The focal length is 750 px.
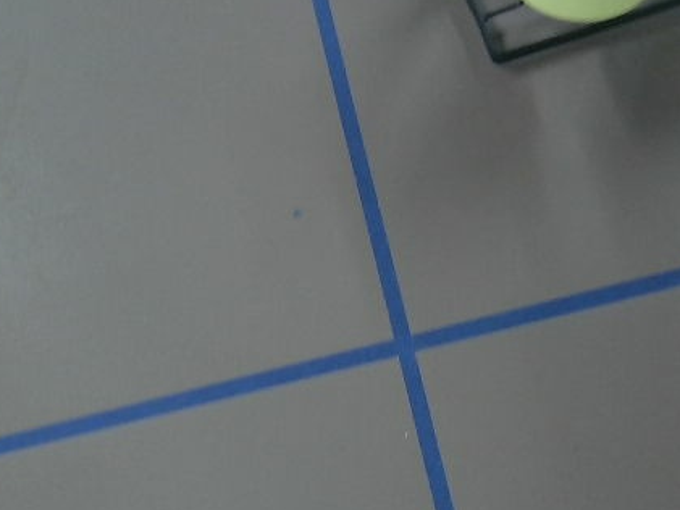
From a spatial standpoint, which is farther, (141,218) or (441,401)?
(141,218)

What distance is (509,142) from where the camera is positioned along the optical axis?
448 mm

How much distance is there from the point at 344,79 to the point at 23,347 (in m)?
0.25

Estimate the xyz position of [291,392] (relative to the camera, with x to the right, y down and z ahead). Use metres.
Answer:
(-0.028, 0.080, 0.433)

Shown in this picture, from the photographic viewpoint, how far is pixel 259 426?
432 millimetres

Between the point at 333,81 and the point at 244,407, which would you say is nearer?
the point at 244,407

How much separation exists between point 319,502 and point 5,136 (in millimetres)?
299

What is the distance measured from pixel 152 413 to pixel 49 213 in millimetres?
141

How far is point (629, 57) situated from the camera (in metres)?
0.45

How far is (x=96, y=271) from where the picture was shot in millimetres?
459

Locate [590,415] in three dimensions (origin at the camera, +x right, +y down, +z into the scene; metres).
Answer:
(0.141, 0.090, 0.415)

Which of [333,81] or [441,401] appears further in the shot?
[333,81]

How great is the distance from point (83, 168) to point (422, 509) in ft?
0.95

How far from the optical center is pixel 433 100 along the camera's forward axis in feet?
1.50

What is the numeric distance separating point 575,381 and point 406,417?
0.10m

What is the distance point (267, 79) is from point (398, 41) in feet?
0.28

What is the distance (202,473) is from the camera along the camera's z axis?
430 mm

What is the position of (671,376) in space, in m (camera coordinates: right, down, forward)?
(0.186, 0.069, 0.414)

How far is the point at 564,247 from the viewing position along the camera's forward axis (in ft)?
1.42

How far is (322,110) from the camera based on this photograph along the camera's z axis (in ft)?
1.52

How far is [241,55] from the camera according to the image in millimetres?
476
